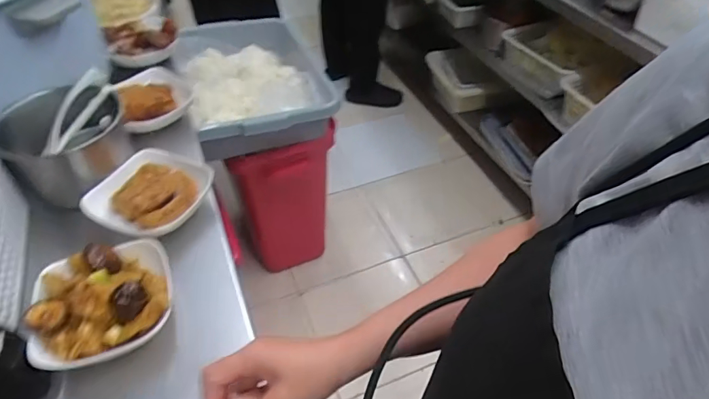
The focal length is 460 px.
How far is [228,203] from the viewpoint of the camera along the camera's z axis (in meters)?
1.258

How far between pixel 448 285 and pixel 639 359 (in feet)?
0.803

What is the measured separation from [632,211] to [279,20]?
4.887 ft

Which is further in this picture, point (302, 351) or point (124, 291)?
point (124, 291)

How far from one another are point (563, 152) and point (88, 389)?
1.915 feet

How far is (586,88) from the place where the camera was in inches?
56.01

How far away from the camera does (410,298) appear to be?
402mm

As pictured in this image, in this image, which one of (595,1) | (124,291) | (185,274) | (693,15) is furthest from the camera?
(595,1)

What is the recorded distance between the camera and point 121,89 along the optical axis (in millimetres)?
794

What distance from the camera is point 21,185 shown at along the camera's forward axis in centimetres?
66.1

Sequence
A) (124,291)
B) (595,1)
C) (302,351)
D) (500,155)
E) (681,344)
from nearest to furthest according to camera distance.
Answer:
(681,344)
(302,351)
(124,291)
(595,1)
(500,155)

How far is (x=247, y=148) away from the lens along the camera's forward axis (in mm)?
1112

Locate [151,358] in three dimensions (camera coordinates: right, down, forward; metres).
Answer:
(-0.257, 0.201, 0.580)

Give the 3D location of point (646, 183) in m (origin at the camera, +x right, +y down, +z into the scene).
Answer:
(0.128, -0.007, 0.200)

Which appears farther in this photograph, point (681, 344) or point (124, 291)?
point (124, 291)

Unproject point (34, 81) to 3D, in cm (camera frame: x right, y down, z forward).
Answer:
(-51.4, -18.9, 74.2)

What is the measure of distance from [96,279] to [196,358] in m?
0.163

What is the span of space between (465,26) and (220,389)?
1907mm

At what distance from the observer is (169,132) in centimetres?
84.1

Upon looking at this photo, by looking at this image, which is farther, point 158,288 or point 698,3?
point 698,3

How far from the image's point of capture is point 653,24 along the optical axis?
124.0 centimetres

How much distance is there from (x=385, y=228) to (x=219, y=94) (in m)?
0.822

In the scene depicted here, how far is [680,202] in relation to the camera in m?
0.183
